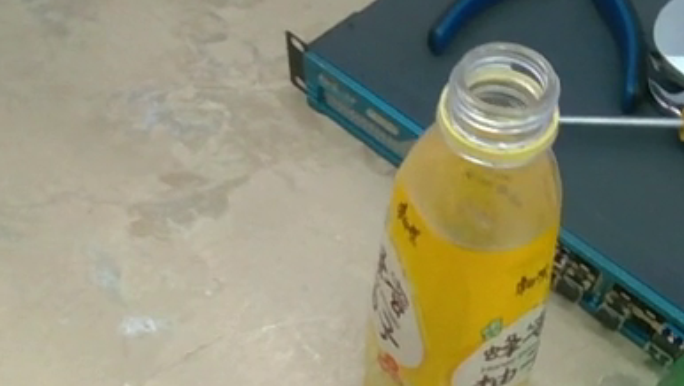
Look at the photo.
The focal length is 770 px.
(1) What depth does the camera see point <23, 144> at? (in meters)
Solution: The camera is 0.475m from point <23, 144>.
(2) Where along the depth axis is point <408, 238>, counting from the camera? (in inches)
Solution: I'd estimate 9.7in.
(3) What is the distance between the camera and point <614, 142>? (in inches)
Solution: That's 15.9in.
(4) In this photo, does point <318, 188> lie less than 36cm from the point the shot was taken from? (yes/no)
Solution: No
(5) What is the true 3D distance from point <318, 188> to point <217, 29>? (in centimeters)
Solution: 15.4cm or so.
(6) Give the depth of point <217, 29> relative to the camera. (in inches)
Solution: Around 21.0in.
